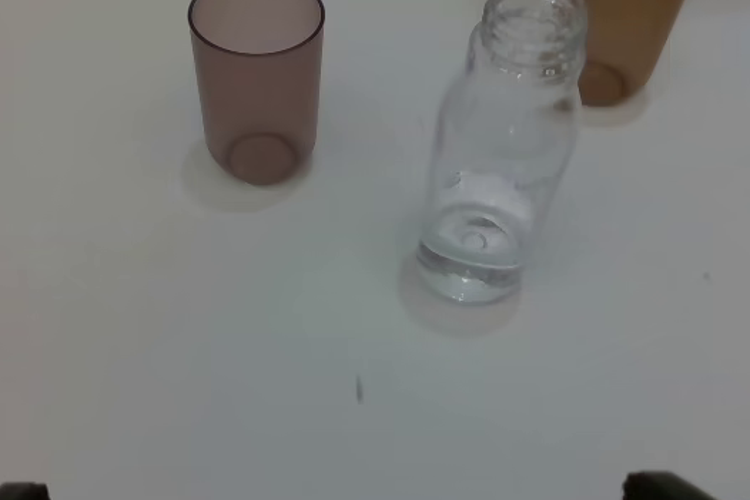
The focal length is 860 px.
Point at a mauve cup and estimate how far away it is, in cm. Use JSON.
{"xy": [255, 77], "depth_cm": 41.6}
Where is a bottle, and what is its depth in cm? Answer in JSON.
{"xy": [502, 143], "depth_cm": 35.9}
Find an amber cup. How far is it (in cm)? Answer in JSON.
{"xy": [628, 14], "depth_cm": 46.9}
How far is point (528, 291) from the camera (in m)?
0.436
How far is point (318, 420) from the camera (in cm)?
38.5
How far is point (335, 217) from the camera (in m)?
0.464
